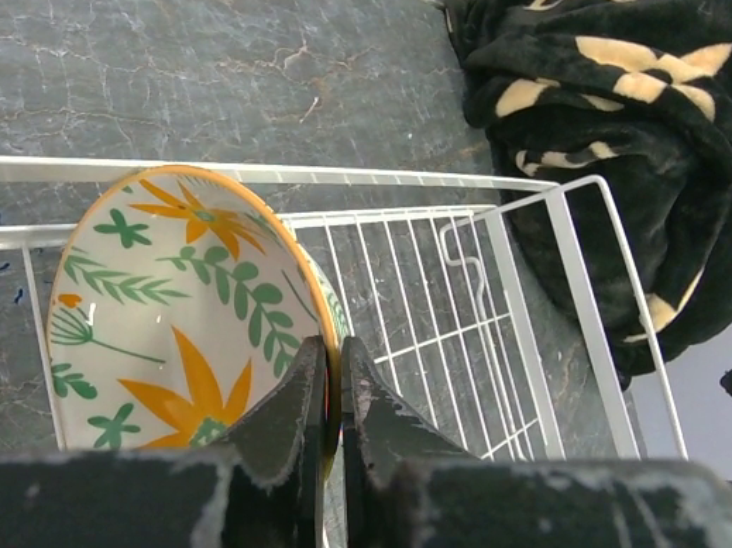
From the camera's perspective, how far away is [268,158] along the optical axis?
35.2 cm

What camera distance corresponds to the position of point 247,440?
0.262 feet

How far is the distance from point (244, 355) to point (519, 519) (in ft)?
0.564

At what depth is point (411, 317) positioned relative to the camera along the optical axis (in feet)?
1.378

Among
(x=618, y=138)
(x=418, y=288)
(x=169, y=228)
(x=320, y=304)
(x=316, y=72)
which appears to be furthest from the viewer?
(x=618, y=138)

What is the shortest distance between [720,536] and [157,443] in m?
0.194

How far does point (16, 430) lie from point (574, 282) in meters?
0.358

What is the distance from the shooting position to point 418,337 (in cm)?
42.1

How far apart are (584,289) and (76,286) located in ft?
1.112

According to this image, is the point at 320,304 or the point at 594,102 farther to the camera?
the point at 594,102

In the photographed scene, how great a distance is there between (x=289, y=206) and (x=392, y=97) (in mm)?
177

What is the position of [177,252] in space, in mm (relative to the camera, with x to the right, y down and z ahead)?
(-67, -7, 192)

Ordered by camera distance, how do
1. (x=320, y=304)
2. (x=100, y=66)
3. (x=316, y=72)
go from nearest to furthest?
(x=320, y=304)
(x=100, y=66)
(x=316, y=72)

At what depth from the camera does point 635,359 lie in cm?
63.2

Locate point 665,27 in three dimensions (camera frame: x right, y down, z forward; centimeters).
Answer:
(27.0, -22.3, 50.7)

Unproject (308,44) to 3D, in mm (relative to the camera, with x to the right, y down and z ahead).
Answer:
(-43, -172, 409)

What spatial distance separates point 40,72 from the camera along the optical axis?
25.5 centimetres

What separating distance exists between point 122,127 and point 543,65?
15.32 inches

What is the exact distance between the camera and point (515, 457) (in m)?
0.482

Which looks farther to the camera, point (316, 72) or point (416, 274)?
point (416, 274)

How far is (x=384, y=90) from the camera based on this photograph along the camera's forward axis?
0.469 metres

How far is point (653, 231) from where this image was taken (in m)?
0.496

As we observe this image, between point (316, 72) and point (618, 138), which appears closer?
point (316, 72)
